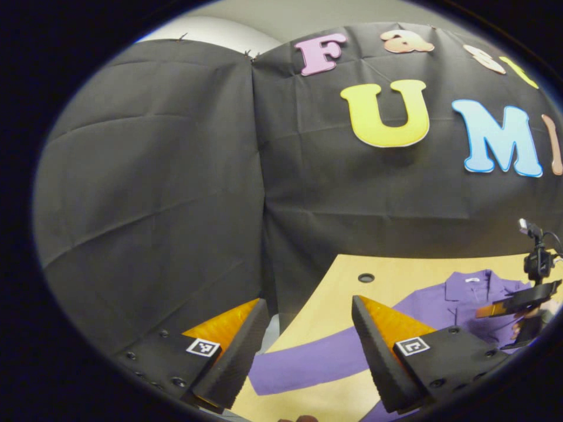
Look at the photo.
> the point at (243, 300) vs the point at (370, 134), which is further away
The point at (243, 300).
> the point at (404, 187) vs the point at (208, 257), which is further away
The point at (208, 257).
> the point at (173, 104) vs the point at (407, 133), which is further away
The point at (173, 104).
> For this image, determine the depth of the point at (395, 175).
613 mm.
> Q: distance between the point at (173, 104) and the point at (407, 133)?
1014 mm.
